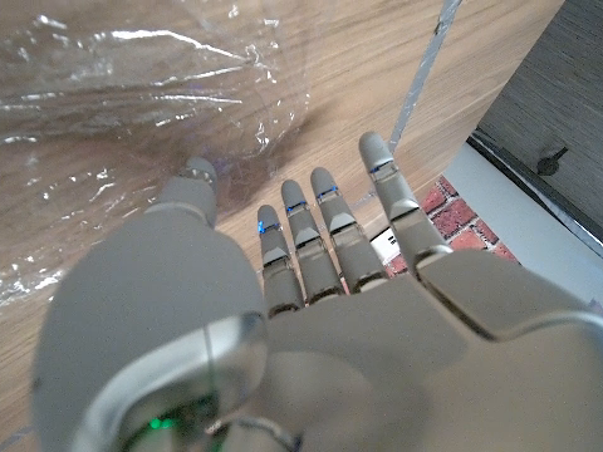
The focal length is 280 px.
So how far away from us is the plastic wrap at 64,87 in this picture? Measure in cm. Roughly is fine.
The plastic wrap at 64,87 sits about 9 centimeters away.
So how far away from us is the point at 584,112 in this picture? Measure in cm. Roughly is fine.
The point at 584,112 sits about 115 centimeters away.
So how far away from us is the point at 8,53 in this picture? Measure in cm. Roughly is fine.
The point at 8,53 sits about 8 centimeters away.
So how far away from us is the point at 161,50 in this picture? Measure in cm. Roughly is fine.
The point at 161,50 sits about 10 centimeters away.
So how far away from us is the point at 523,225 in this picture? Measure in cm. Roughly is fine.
The point at 523,225 sits about 144 centimeters away.
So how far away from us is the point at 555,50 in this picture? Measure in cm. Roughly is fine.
The point at 555,50 sits about 111 centimeters away.
